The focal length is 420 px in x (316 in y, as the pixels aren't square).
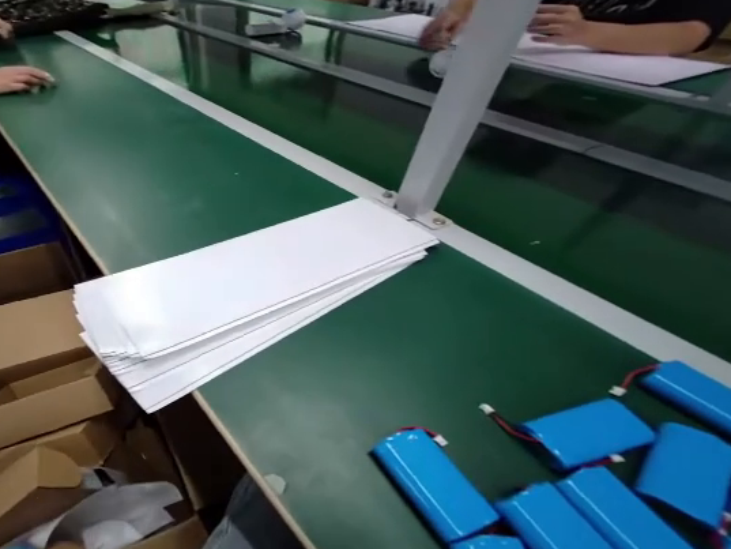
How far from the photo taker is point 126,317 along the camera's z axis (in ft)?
0.984

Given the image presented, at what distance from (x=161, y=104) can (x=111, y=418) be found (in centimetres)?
72.2

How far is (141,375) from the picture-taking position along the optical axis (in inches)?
10.91

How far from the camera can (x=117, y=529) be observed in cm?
47.5

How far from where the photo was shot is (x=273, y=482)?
24.6 cm

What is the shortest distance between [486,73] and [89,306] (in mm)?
394

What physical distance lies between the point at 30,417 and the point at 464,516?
0.580 metres

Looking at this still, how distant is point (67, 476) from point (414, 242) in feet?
1.747

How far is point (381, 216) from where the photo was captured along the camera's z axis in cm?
46.3

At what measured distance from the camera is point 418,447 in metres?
0.272

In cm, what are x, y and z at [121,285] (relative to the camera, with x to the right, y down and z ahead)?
(-20.9, 1.1, 32.7)

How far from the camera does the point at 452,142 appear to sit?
1.354 ft

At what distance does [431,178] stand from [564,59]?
2.762ft

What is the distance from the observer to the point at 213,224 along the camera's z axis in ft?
2.555

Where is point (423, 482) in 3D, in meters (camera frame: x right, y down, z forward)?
(0.031, 0.158, 0.256)

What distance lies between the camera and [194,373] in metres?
0.287

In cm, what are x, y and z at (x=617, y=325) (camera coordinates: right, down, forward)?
(18.7, 5.3, 39.8)

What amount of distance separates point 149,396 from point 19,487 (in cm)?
35.1
